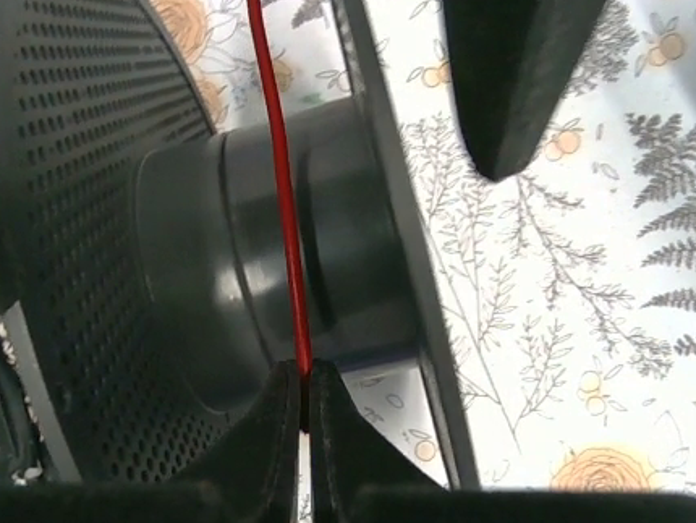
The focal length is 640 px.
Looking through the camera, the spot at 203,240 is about 6.2in away.
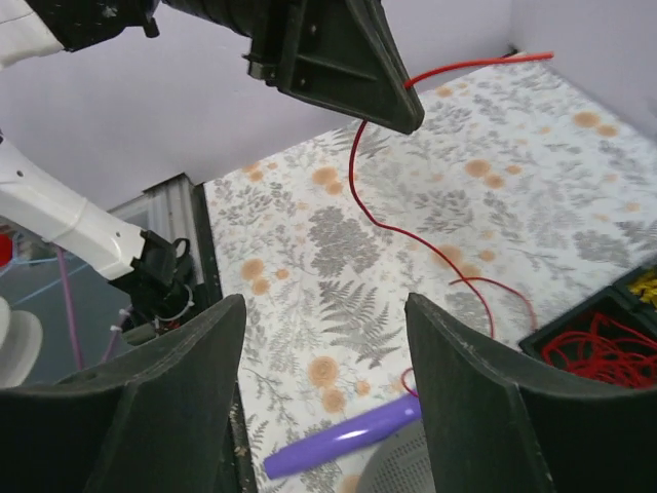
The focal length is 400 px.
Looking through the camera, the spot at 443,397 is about 4.0in away.
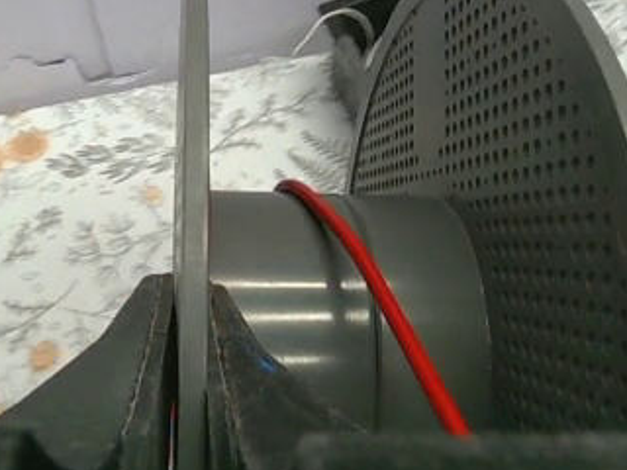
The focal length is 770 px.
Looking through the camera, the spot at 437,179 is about 7.3in away.
